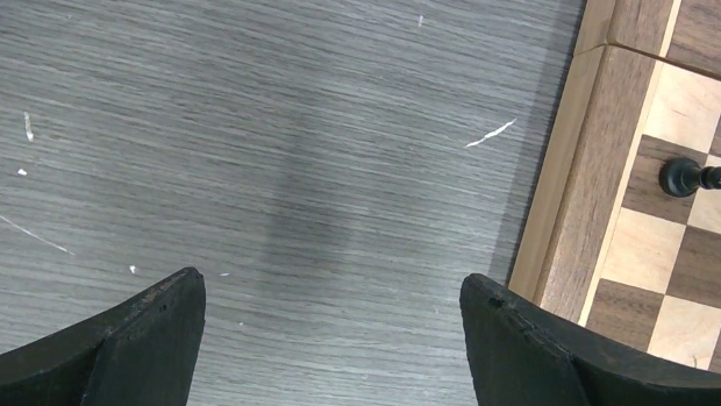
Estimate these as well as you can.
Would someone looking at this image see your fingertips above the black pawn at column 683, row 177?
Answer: no
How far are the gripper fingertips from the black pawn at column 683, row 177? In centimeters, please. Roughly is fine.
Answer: 15 cm
